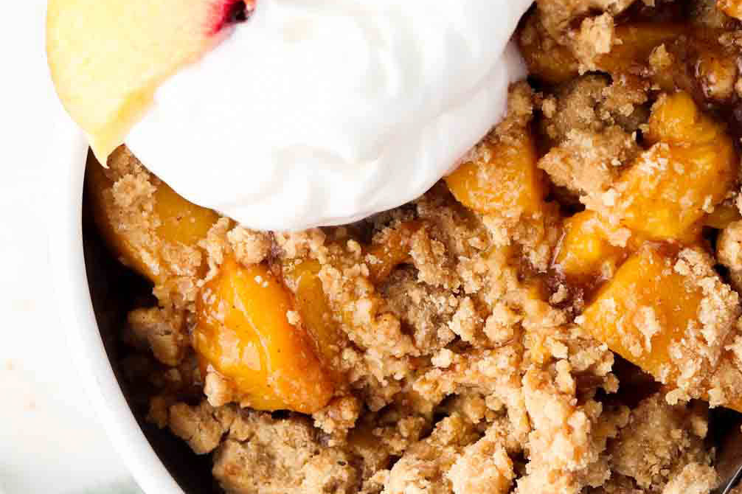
(1) Measure longest side of the cooked peach chunk near <656, 192>. Measure in centimetres. A rough figure will do.
Solution: 3 cm
(2) How distant is the whipped cream dollop near <357, 49> from the cooked peach chunk near <656, 192>? Measure in centimetres. A rough figure will do.
Solution: 5 cm
